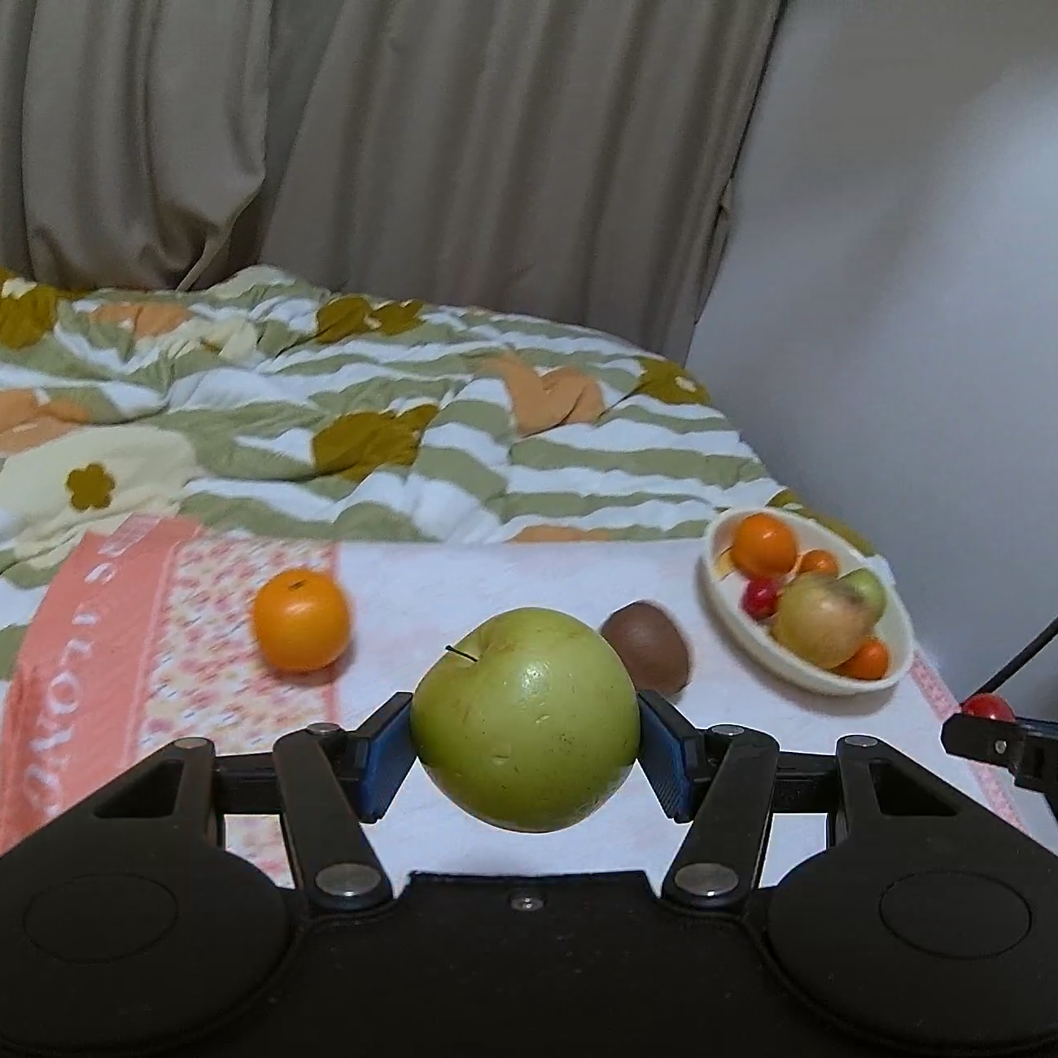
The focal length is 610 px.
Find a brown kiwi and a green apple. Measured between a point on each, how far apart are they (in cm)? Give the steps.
Brown kiwi: pixel (653, 648), depth: about 35.5 cm
Green apple: pixel (526, 714), depth: about 12.1 cm
Difference in the image plane: about 7.7 cm
Depth difference = 35.5 - 12.1 = 23.4 cm
Straight-line distance = sqrt(difference in the image plane^2 + depth difference^2) = sqrt(7.7^2 + 23.4^2) = 24.6 cm
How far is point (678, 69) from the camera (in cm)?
104.0
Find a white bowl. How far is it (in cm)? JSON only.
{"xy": [893, 630], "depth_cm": 44.9}
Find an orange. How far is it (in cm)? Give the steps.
Location: (300, 608)
Edges: (285, 571), (318, 668)
Size in the image = sqrt((318 - 285)^2 + (668 - 571)^2) = 102 px
True size: about 5.5 cm
Distance from the camera = focal length * true size / size in the image = 610 * 5.5 / 102 = 32.9 cm
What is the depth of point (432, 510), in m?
0.69
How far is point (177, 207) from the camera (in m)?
0.94
